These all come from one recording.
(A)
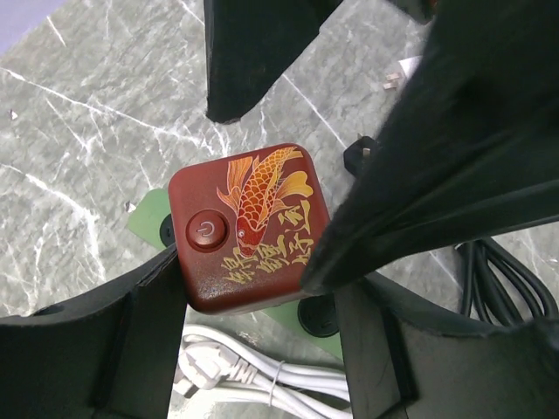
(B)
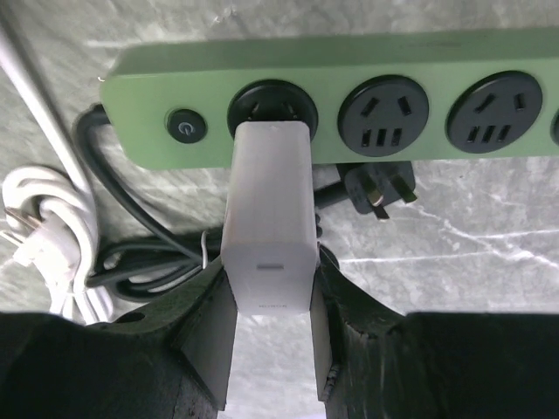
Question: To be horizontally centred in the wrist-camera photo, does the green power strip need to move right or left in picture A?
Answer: Right

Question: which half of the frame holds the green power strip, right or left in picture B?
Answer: Left

